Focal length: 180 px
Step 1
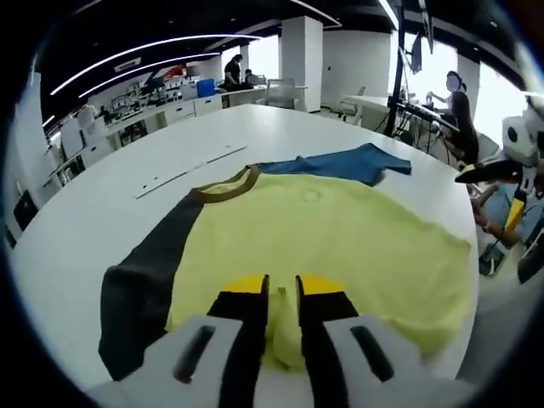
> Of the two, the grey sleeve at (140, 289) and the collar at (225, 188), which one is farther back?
Looks like the collar.
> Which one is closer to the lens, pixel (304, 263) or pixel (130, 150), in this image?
Pixel (304, 263), it seems.
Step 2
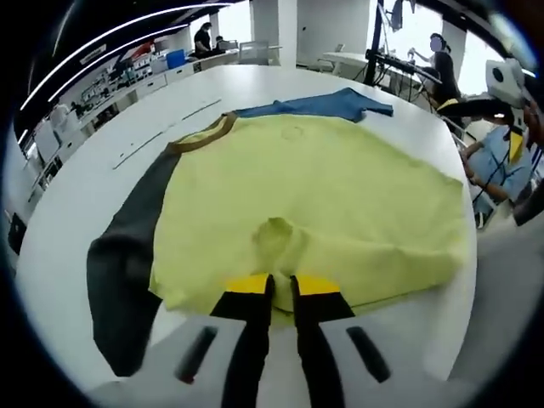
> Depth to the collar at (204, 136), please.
Around 24.6 cm.
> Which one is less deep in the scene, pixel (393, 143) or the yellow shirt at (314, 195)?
the yellow shirt at (314, 195)
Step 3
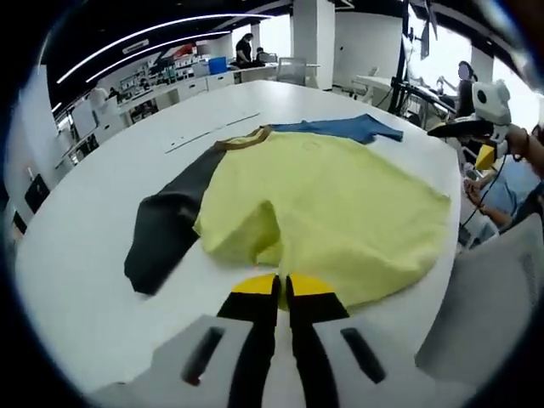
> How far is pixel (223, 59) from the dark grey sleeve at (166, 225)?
approx 264.8 cm
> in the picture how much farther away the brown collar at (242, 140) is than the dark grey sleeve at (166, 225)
15.6 cm more distance.
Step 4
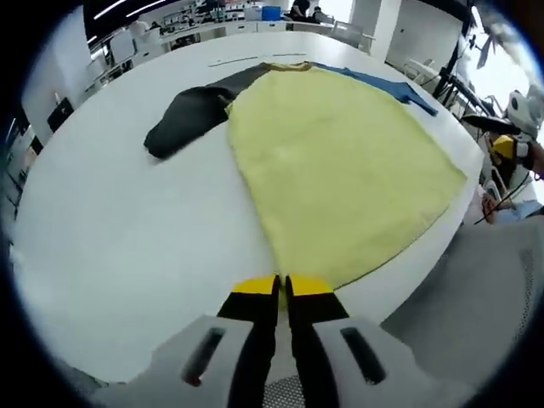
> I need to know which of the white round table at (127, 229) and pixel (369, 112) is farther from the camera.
Pixel (369, 112), by depth.
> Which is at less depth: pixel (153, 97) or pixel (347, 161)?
Looks like pixel (347, 161).
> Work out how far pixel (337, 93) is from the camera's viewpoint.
It's roughly 26.8 cm from the lens.
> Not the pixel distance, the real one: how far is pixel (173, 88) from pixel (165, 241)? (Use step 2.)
About 73.6 cm.
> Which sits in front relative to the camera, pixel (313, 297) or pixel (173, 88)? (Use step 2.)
Pixel (313, 297), by the look of it.
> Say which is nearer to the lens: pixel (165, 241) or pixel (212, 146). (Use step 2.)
Looks like pixel (165, 241).
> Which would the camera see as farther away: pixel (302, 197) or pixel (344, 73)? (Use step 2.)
pixel (344, 73)
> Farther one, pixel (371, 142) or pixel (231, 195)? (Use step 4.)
Pixel (371, 142) is further.
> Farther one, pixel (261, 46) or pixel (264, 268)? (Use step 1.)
Pixel (261, 46), by depth.
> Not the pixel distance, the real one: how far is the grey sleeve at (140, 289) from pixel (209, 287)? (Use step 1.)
8.1 cm or so.
